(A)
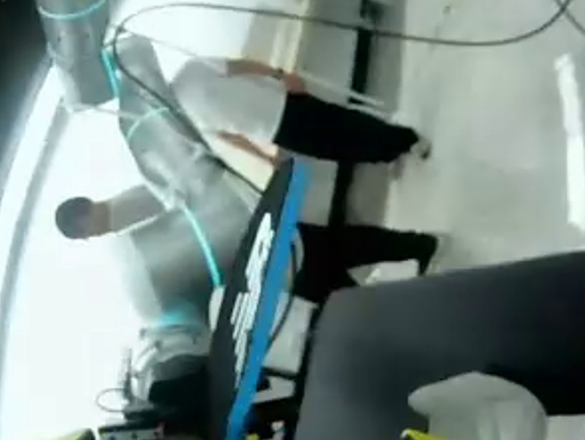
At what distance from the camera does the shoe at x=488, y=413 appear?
Looks like 21cm.
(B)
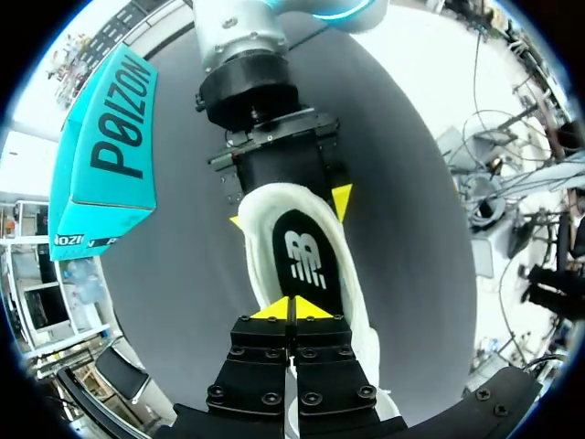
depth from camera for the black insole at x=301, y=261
I'd estimate 18cm.
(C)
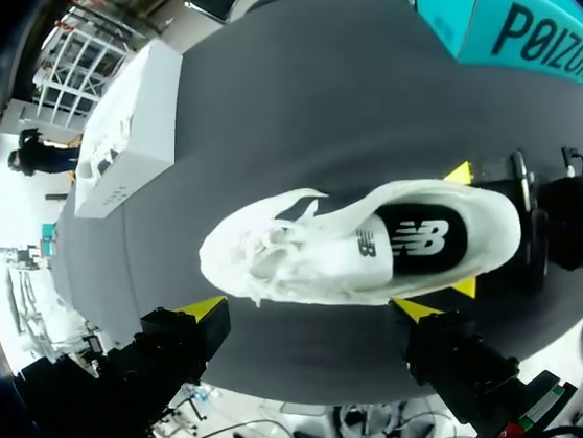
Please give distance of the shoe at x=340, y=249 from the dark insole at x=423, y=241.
Estimated: 8cm.
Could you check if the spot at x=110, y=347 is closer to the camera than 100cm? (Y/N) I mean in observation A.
N.
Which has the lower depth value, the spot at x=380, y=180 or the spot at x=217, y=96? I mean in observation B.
That would be the spot at x=217, y=96.
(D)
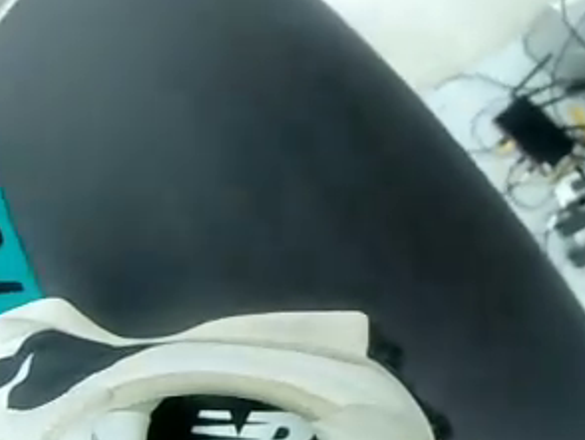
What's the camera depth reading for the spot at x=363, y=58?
It's roughly 37cm from the lens.
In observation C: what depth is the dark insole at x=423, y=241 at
Estimated at 16cm.
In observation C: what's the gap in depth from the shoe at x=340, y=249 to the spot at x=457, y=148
Roughly 3cm.
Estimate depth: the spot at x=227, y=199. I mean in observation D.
Approximately 38cm.
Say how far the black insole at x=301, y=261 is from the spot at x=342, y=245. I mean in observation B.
Roughly 6cm in a straight line.
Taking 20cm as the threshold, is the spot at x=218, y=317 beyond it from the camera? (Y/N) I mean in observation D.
Y.
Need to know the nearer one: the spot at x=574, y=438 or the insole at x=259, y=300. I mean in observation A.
The nearer one is the insole at x=259, y=300.
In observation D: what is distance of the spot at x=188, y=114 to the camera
40cm or so.
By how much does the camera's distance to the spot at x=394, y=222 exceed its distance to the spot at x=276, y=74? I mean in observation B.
The spot at x=394, y=222 is farther by 11cm.
